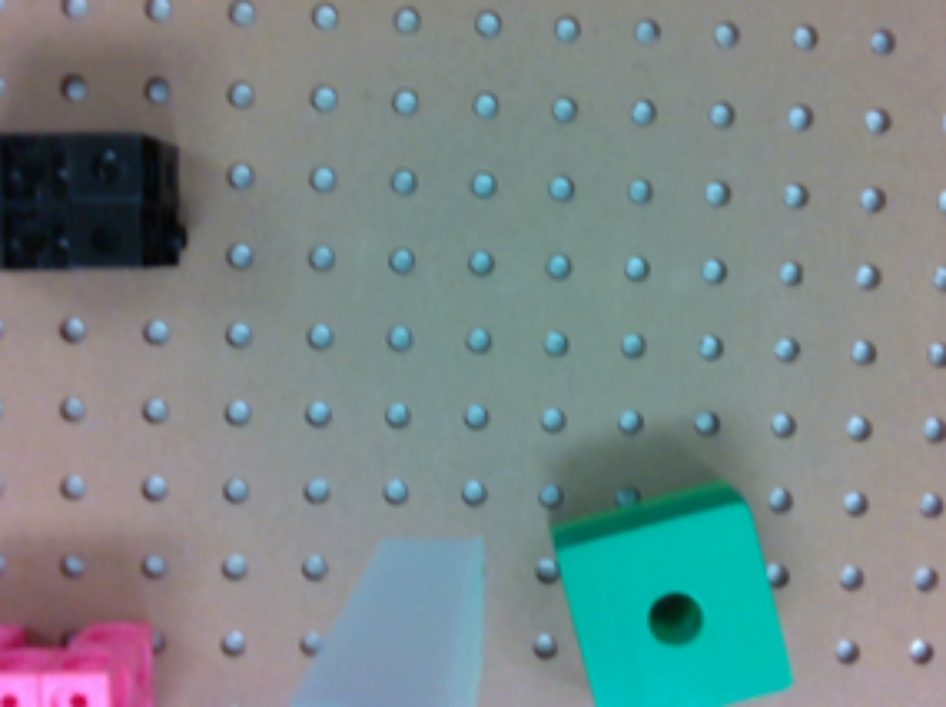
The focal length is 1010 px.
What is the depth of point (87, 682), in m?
0.29
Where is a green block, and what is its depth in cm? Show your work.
Location: (665, 579)
Endpoints: (576, 629), (766, 582)
Span in pixels = √((766 − 576)² + (629 − 582)²) = 196 px
True span ≈ 5.9 cm
Distance from the camera = focal length × true span ÷ span in pixels = 1010 × 5.9 ÷ 196 = 30.4 cm
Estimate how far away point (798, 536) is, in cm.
34.0
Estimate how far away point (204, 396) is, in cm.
32.6
